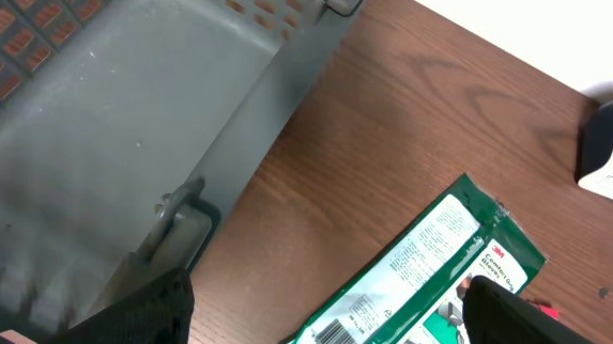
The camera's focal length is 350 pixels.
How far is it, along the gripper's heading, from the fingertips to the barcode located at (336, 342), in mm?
~163 mm

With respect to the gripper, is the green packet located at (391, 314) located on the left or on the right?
right

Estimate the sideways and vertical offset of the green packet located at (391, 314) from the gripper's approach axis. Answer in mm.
70 mm right, 219 mm down

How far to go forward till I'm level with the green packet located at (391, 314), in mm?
~186 mm

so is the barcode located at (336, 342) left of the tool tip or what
no

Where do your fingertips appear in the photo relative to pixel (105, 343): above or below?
above

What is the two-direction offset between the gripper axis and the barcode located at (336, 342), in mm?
13 mm right, 232 mm down

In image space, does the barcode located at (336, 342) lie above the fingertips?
no

